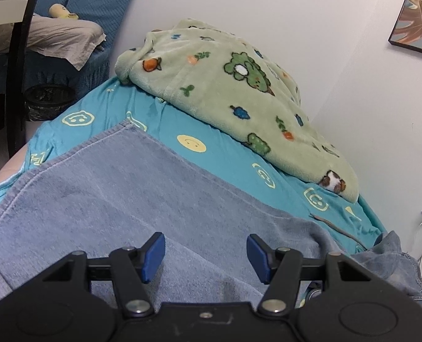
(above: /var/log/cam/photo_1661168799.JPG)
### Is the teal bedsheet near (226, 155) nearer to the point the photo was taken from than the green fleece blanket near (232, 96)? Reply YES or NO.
YES

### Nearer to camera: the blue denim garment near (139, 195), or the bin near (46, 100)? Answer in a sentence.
Measured from the camera, the closer of the blue denim garment near (139, 195) and the bin near (46, 100) is the blue denim garment.

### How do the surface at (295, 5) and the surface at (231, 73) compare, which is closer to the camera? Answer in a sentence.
The surface at (295, 5) and the surface at (231, 73) differ in depth, and the closer of them is the surface at (231, 73).

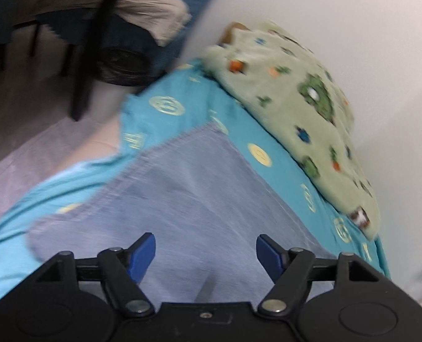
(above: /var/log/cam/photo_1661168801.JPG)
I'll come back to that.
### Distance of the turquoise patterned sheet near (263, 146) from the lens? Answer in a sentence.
Seen from the camera, the turquoise patterned sheet near (263, 146) lies at a depth of 60.8 cm.

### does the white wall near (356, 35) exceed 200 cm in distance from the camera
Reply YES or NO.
NO

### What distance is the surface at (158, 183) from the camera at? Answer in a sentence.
From the lens, the surface at (158, 183) is about 30.2 cm away.

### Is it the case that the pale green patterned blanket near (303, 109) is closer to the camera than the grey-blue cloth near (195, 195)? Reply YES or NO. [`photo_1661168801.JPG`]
NO

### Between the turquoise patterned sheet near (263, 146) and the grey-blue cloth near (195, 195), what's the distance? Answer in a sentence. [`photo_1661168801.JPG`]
The actual distance between the turquoise patterned sheet near (263, 146) and the grey-blue cloth near (195, 195) is close to 34.4 cm.

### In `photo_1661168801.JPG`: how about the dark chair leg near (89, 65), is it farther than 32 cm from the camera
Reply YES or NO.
YES

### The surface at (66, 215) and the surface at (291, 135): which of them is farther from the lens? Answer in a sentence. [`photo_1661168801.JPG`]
Of the two, the surface at (66, 215) and the surface at (291, 135), the farther is the surface at (291, 135).

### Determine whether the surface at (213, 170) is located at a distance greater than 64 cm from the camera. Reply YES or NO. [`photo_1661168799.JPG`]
NO

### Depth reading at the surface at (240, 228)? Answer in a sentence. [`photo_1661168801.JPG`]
The surface at (240, 228) appears at a camera distance of 36.9 cm.

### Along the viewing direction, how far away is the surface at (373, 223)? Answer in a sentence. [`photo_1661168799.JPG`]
Relative to the camera, the surface at (373, 223) sits at a depth of 68.4 cm.

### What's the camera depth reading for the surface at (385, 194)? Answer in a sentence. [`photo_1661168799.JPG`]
Along the camera's viewing axis, the surface at (385, 194) is 72.0 cm out.

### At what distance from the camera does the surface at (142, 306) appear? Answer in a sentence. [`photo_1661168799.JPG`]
Judging by eye, the surface at (142, 306) is 5.8 cm from the camera.

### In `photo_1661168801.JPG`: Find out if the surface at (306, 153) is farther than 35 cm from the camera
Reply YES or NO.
YES

